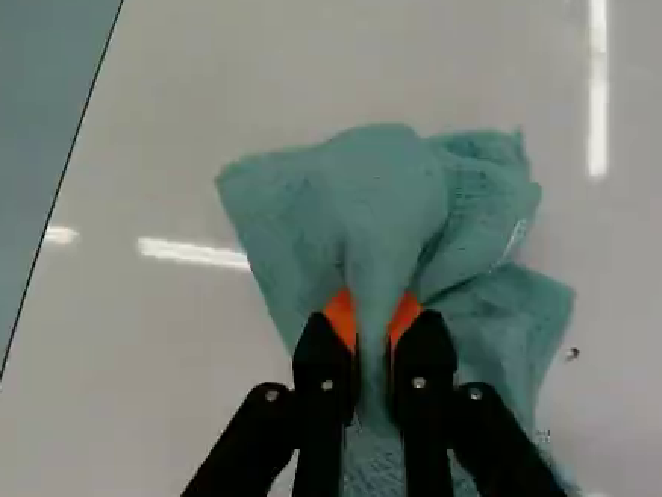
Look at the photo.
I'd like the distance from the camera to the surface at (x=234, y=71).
263 millimetres
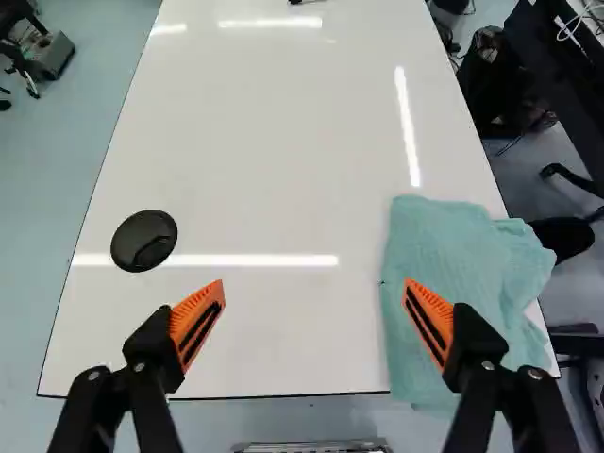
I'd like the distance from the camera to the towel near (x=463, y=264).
255 millimetres
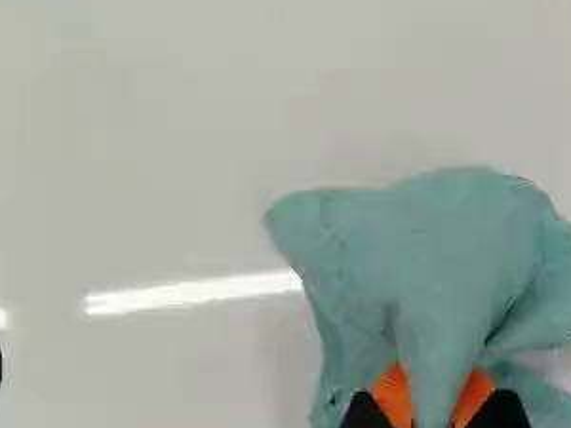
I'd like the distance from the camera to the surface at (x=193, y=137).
347 millimetres
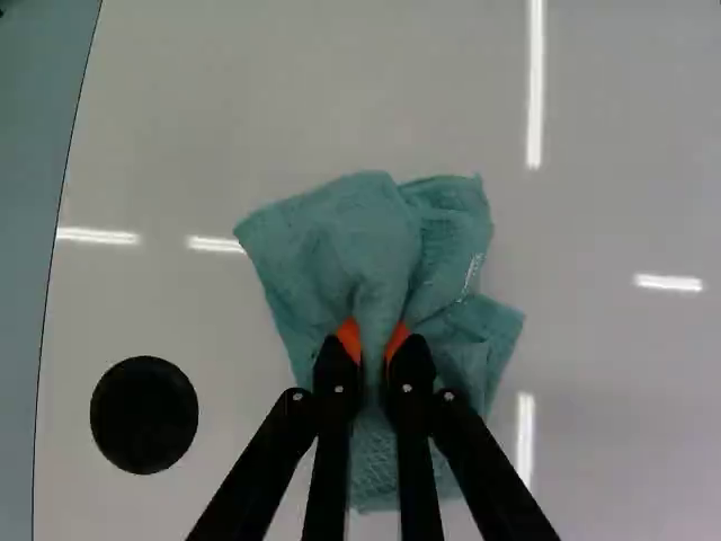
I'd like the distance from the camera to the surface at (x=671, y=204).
211 millimetres
